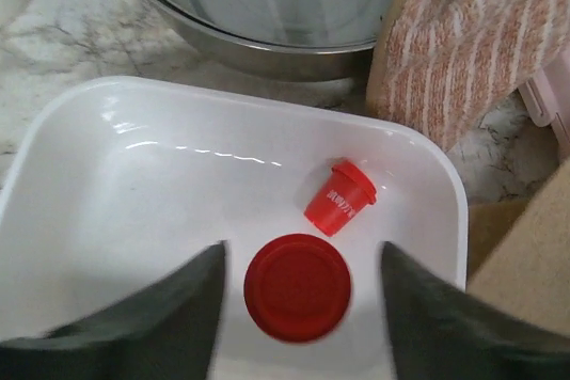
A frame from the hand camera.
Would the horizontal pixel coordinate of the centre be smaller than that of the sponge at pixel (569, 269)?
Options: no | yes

yes

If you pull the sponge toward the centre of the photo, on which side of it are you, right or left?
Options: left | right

left

